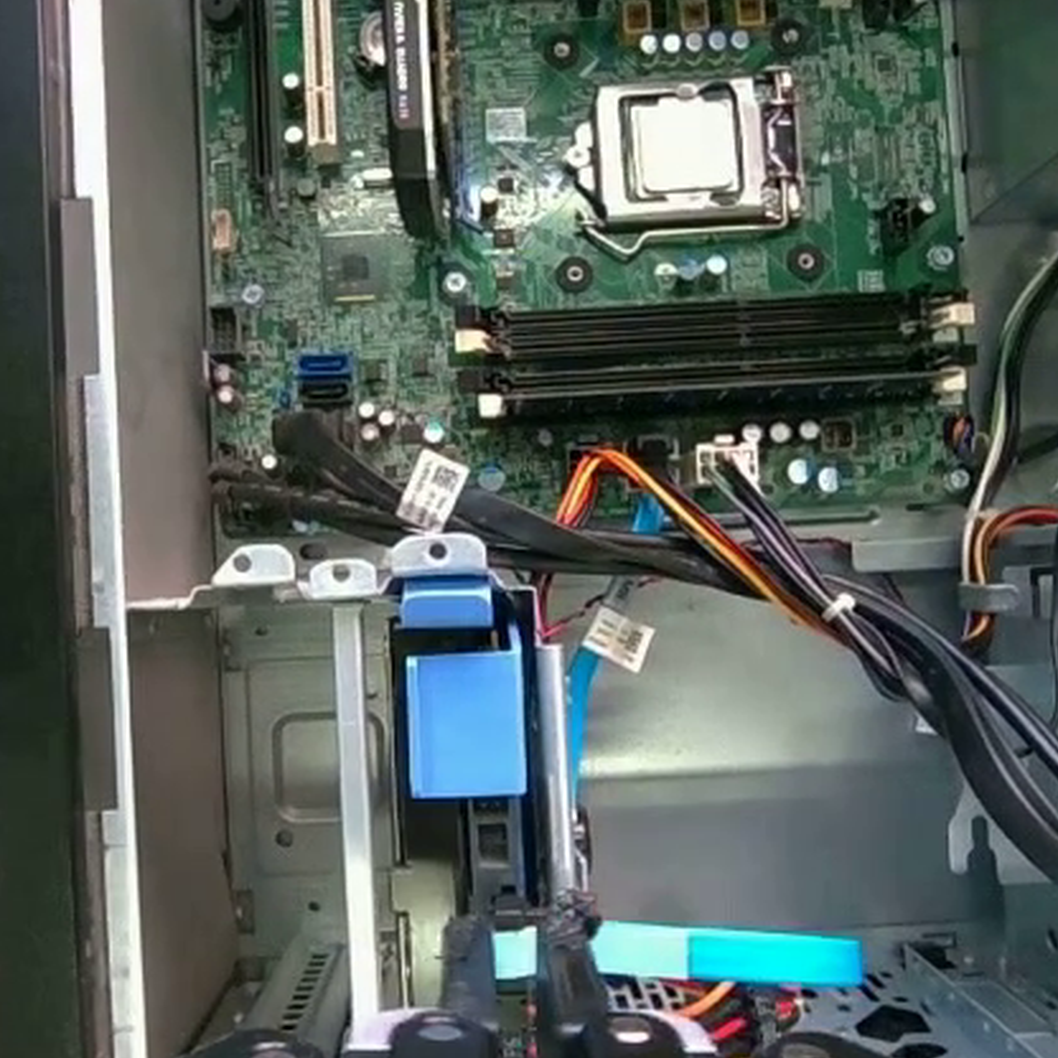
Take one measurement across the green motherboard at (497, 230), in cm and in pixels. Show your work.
Physical size: about 24.5 cm
Edges: (207, 230), (960, 230)
Size in the image = 960 - 207 = 753 px
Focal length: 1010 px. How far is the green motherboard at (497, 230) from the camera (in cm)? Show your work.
Depth = focal length * physical size / size in the image = 1010 * 24.5 / 753 = 32.9 cm
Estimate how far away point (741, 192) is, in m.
0.323
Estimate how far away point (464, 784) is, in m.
0.183
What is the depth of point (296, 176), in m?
0.330
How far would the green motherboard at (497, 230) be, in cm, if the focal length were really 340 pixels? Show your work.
Depth = focal length * physical size / size in the image = 340 * 24.5 / 753 = 11.1 cm
